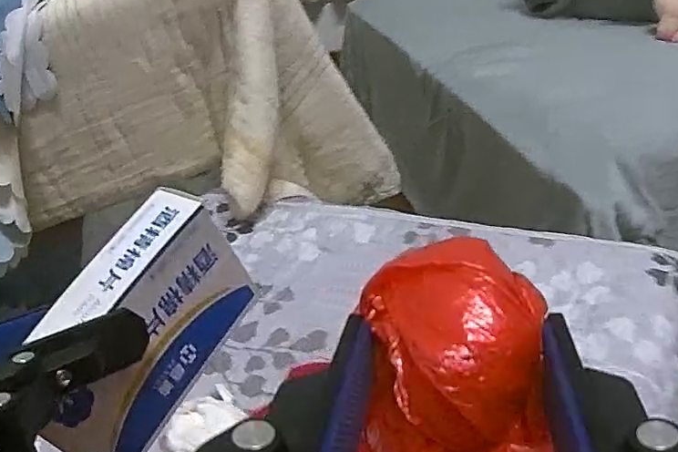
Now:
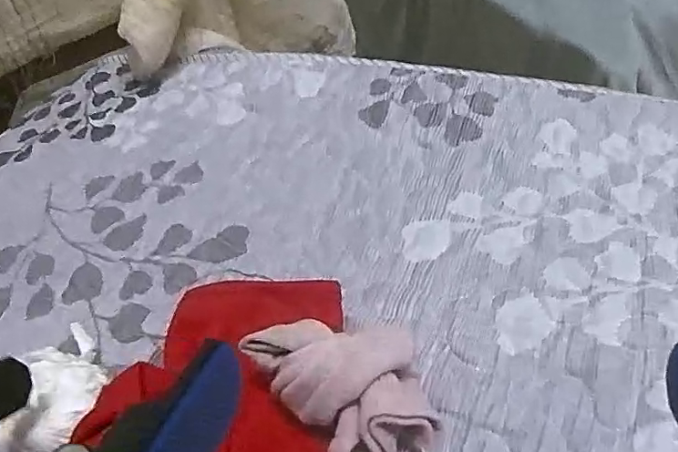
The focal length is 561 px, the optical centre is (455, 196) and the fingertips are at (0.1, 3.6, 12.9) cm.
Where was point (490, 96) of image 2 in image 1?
[485, 243]
